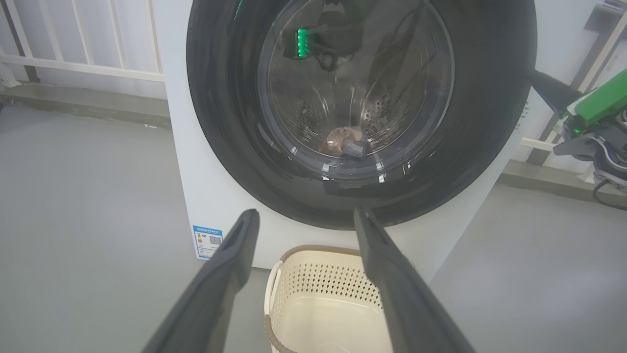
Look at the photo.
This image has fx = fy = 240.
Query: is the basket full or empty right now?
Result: The part of the basket in view looks empty.
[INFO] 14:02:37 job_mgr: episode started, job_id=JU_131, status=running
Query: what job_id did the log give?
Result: JU_131
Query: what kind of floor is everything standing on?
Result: It's a plain, smooth grey floor.
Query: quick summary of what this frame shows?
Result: A gripper's two dark fingers point toward a white front-loading washing machine with a pale basket on the floor in front of it, and part of another robot arm with a green section is at the right.
Query: I want to know how far the drum at 303,112 is from the camera. A rough figure will do.
Result: Maybe 16 inches.
Query: Distance of point 453,25 from the lens? A rough figure will do.
Result: Its depth is about 12 inches.
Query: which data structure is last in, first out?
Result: A stack
Query: how far point 214,90 from the drum at 303,112
A rough figure will do.
Result: They're about 6 inches apart.
